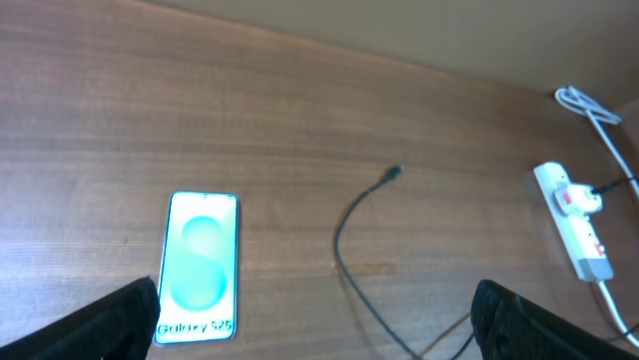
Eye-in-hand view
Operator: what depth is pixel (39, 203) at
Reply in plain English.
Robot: Pixel (39, 203) sits 0.299 m from the camera.
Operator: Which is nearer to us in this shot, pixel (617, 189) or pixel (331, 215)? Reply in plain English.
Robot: From the camera's viewpoint, the closer of pixel (617, 189) and pixel (331, 215) is pixel (331, 215).
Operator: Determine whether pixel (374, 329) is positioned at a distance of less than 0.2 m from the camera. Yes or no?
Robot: no
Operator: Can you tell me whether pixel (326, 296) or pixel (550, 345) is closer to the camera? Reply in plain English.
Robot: Depth-wise, of pixel (326, 296) and pixel (550, 345), the nearer is pixel (550, 345).
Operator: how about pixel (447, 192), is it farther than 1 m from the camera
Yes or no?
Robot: no
